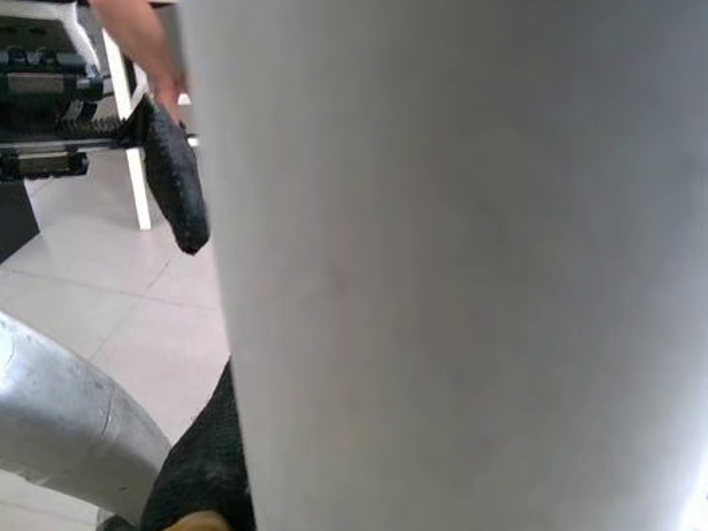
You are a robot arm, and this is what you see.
Operator: depth from camera for the spot at pixel (560, 522)
Robot: 0.053 m
Operator: I'm trying to figure out if the spot at pixel (182, 137) or the spot at pixel (641, 266) is closer to the camera. Which?
Robot: the spot at pixel (641, 266)
Operator: So how far away from us is the spot at pixel (24, 399) in this picture?
Robot: 0.332 m
Operator: how far apart the spot at pixel (641, 266) and the spot at pixel (560, 522)
Robot: 0.027 m
Operator: Please report the distance between the lens and the spot at pixel (203, 229).
Robot: 0.197 m
Operator: From where this photo was taken, how far away is the spot at pixel (417, 77)?
Robot: 0.040 m
